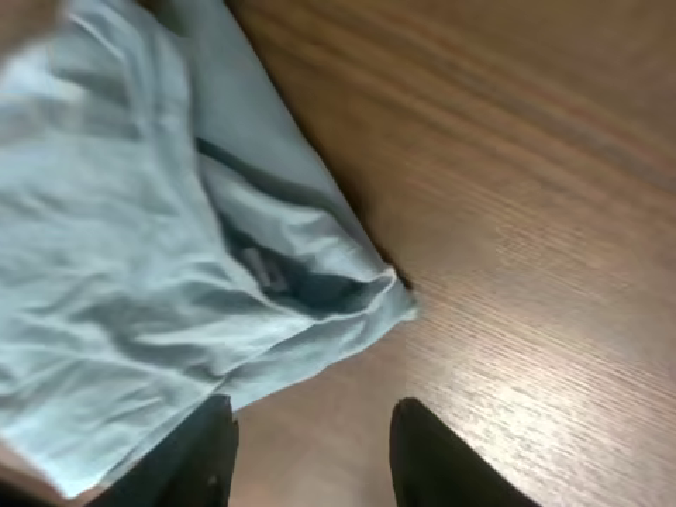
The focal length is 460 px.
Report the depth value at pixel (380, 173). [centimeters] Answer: Roughly 21 cm from the viewpoint.
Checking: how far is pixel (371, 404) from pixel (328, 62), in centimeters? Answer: roughly 17 cm
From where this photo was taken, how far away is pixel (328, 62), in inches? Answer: Around 8 in.
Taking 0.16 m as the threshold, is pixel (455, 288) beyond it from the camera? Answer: Yes
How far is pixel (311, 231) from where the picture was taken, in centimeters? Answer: I'd estimate 20 cm.
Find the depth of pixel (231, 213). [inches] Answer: About 8 in.
